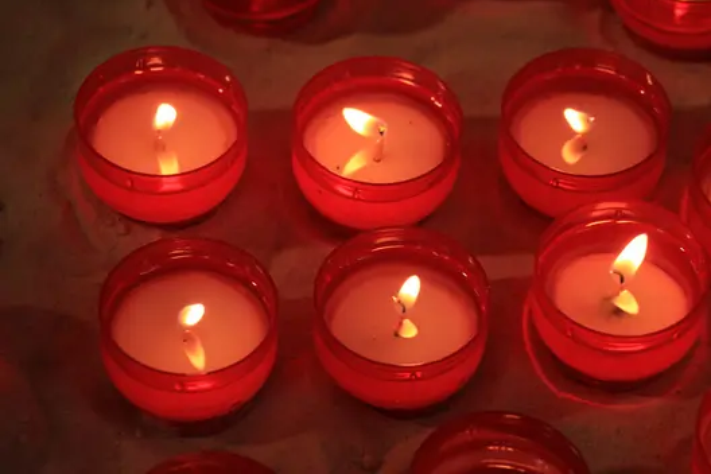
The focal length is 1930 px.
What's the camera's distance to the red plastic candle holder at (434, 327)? approximately 67 centimeters
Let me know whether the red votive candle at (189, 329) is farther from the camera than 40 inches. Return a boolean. false
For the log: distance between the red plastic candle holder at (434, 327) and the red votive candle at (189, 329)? approximately 8 centimeters
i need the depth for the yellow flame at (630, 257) approximately 68 centimeters
